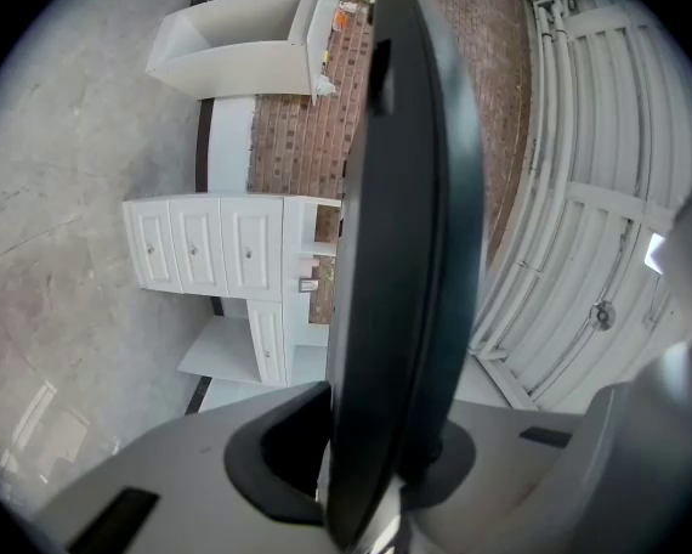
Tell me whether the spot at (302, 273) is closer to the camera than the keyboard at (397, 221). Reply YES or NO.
NO
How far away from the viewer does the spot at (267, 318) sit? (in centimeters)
Maybe 70.7 centimeters.
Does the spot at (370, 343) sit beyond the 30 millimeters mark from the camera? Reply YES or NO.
YES
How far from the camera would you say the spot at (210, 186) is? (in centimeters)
Depth: 95.1 centimeters.
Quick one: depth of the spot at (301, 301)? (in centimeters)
The camera is 133.0 centimeters from the spot at (301, 301).
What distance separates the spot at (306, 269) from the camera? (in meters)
The spot at (306, 269) sits about 1.230 meters away.
